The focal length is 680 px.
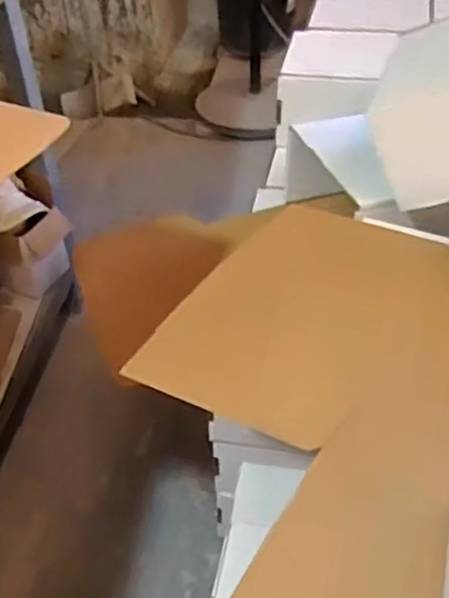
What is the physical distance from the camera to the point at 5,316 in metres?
1.352

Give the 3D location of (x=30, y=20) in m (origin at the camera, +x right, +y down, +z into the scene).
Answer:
(-0.752, -1.074, 2.693)

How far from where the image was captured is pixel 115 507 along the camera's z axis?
1288mm

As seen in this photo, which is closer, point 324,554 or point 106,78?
point 324,554

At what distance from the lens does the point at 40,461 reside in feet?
4.240

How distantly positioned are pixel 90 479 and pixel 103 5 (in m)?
2.006

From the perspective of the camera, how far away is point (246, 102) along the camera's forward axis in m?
2.434

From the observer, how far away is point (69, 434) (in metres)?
1.304

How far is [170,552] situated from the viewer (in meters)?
1.161

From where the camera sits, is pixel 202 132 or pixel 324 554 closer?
pixel 324 554

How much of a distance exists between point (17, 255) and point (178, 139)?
1.104m

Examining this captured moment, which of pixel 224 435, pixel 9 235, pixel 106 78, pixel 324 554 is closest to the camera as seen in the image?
pixel 324 554

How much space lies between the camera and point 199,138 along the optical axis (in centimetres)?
230.3

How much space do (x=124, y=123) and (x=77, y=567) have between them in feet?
5.585

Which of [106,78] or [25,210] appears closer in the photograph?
[25,210]

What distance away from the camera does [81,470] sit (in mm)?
1292

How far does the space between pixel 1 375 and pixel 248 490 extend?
2.386 feet

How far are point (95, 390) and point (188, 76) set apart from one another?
1768 mm

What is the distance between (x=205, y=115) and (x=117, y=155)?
41.1 centimetres

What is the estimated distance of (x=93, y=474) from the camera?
1297 mm

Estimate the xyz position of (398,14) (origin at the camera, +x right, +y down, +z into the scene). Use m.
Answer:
(0.344, -0.560, 1.389)

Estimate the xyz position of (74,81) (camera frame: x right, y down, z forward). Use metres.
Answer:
(-0.602, -0.863, 2.769)

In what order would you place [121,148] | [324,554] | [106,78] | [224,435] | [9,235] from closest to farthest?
[324,554] < [224,435] < [9,235] < [121,148] < [106,78]
